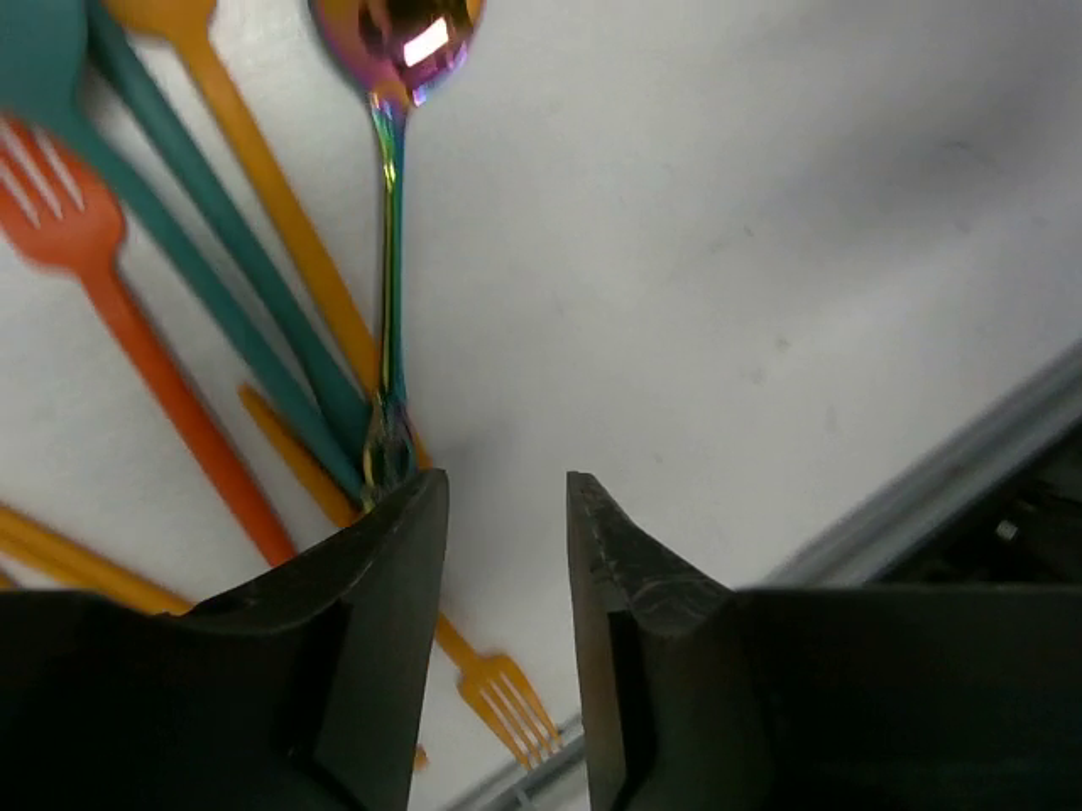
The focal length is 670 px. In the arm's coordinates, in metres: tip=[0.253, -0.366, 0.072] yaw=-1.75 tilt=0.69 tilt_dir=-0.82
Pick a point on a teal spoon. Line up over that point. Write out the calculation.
Teal spoon: at (43, 32)
Going straight down, the gripper lands at: (424, 408)
Gap right in the picture ≈ -0.074 m
Gap up in the picture ≈ 0.089 m
Picture right, in the arm's axes = (cos(yaw), sin(yaw)) = (cos(-1.75), sin(-1.75)) = (-0.178, -0.984)
Picture up, in the arm's axes = (-sin(yaw), cos(yaw)) = (0.984, -0.178)
Move = gap right × picture right + gap up × picture up = -0.074 × (-0.178, -0.984) + 0.089 × (0.984, -0.178) = (0.101, 0.057) m
Target = tip + move = (0.253, -0.366) + (0.101, 0.057) = (0.354, -0.309) m
Length of the move = √(0.101² + 0.057²) = 0.116 m
Already lined up (within 0.02 m)? 0.116 ≥ 0.02, so no
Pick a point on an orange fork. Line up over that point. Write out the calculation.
Orange fork: at (61, 218)
Going straight down, the gripper lands at: (424, 408)
Gap right in the picture ≈ -0.082 m
Gap up in the picture ≈ 0.057 m
Picture right, in the arm's axes = (cos(yaw), sin(yaw)) = (cos(-1.75), sin(-1.75)) = (-0.178, -0.984)
Picture up, in the arm's axes = (-sin(yaw), cos(yaw)) = (0.984, -0.178)
Move = gap right × picture right + gap up × picture up = -0.082 × (-0.178, -0.984) + 0.057 × (0.984, -0.178) = (0.071, 0.071) m
Target = tip + move = (0.253, -0.366) + (0.071, 0.071) = (0.324, -0.295) m
Length of the move = √(0.071² + 0.071²) = 0.100 m
Already lined up (within 0.02 m)? 0.100 ≥ 0.02, so no
